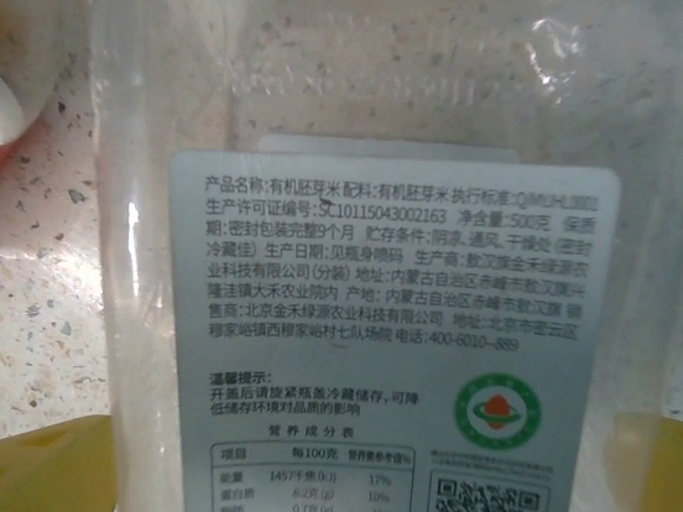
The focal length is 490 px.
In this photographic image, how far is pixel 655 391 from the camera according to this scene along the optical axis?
12.2 cm

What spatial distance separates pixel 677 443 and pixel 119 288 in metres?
0.123

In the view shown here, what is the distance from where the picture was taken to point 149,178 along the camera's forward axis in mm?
118

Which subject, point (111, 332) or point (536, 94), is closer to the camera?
point (536, 94)

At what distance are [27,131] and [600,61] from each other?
13.5cm

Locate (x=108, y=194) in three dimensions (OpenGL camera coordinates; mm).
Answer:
(-57, 15, -120)

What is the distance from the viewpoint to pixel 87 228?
0.401 ft

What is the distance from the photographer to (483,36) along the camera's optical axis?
106 mm

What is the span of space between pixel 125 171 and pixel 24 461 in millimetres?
69

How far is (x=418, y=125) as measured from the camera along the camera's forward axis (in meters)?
0.111

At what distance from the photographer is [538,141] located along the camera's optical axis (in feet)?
0.362

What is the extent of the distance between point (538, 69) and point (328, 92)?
4.8cm

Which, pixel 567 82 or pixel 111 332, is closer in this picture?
pixel 567 82

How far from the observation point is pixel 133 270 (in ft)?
0.407

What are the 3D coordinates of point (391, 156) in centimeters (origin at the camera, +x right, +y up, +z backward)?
(1.2, 2.3, -11.3)

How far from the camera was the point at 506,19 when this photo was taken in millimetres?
105

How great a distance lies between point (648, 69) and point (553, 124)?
23 millimetres

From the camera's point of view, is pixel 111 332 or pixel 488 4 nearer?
pixel 488 4

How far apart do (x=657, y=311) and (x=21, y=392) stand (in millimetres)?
169

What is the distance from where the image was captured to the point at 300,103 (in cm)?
11.2

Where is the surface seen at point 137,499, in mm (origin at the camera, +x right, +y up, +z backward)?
(-58, -70, -139)
